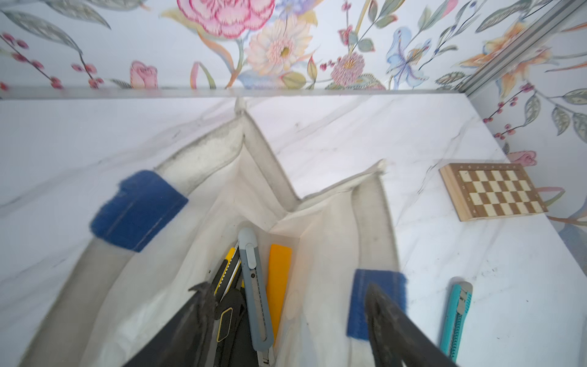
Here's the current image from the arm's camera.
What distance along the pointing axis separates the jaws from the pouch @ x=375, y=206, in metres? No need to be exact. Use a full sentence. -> Moving straight along its axis, the tool tip reaches the level of the pouch @ x=375, y=206 after 0.06 metres.
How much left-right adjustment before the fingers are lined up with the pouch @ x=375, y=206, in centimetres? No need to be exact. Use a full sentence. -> To be in line with the pouch @ x=375, y=206, the fingertips should slide 6 centimetres right.
